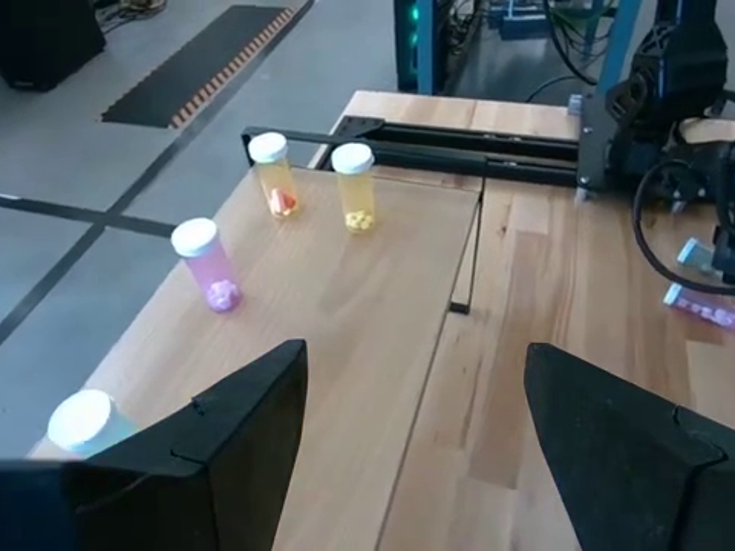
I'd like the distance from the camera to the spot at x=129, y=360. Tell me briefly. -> It's roughly 0.31 meters from the lens.
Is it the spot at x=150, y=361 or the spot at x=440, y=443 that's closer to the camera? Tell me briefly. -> It's the spot at x=150, y=361.
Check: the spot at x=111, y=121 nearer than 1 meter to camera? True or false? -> false
